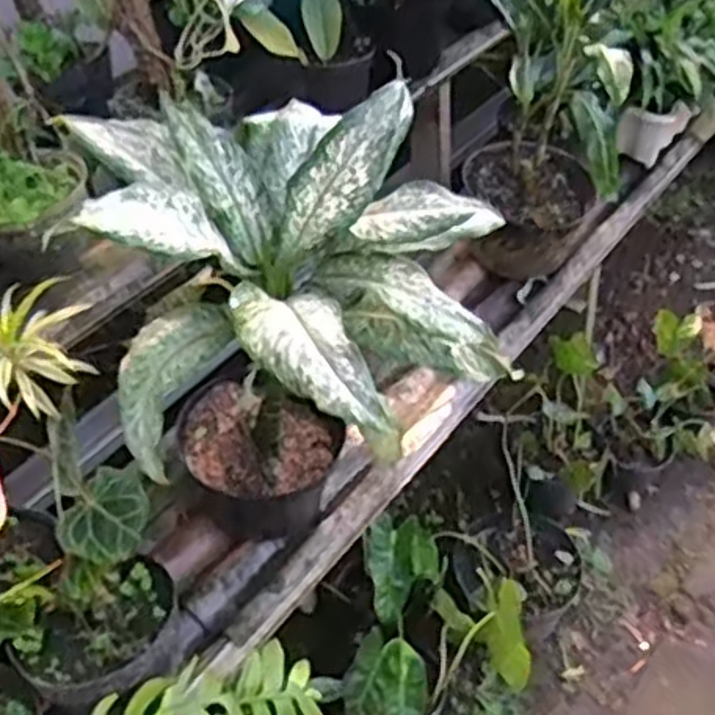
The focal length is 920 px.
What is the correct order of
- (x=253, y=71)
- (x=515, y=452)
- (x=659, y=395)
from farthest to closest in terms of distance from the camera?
1. (x=659, y=395)
2. (x=515, y=452)
3. (x=253, y=71)

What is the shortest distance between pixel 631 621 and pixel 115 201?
1.261m

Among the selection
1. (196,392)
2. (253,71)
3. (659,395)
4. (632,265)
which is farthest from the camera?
(632,265)

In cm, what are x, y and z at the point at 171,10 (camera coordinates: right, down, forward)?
(-33.8, -63.3, 167.3)

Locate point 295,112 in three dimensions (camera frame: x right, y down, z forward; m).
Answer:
(-0.071, -0.282, 1.050)

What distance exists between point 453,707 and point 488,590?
228 mm

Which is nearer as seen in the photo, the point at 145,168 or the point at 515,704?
the point at 145,168

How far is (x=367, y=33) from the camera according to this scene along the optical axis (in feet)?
5.274

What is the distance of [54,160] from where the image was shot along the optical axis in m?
1.271

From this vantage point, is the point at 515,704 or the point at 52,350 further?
the point at 515,704

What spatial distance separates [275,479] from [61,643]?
0.343 metres

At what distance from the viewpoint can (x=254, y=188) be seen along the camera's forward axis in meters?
1.026

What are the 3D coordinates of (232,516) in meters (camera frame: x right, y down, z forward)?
(-0.178, 0.227, 1.326)

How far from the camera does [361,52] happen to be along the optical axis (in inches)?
62.41

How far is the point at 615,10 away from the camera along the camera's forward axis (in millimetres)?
1942

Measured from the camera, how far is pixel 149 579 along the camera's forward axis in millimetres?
1123

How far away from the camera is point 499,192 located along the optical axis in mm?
1746

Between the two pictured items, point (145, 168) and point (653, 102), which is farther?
point (653, 102)

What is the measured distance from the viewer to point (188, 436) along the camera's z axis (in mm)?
1287

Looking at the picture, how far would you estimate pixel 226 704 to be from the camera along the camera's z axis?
1013 mm

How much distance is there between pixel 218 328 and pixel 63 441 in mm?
282

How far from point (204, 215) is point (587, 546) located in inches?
43.82

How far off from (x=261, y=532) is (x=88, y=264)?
0.455 metres
